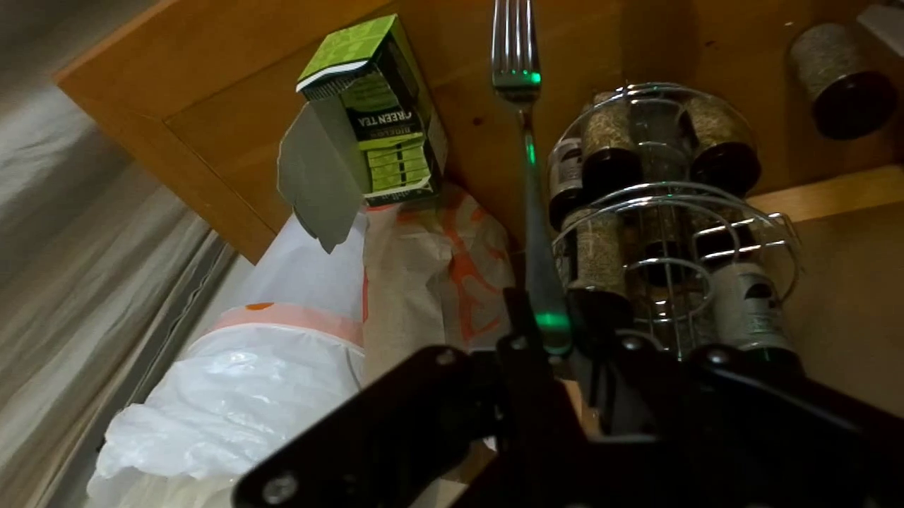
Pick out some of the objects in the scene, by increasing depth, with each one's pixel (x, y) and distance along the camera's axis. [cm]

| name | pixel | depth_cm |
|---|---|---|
| spice jar | [595, 244] | 33.8 |
| spice jar | [849, 99] | 34.1 |
| spice jar | [747, 314] | 35.3 |
| spice jar | [724, 157] | 37.5 |
| spice jar | [611, 163] | 38.7 |
| metal wire spice rack | [676, 231] | 38.9 |
| spice jar | [566, 194] | 42.1 |
| white plastic bag | [239, 394] | 42.1 |
| brown paper bag | [438, 274] | 45.3 |

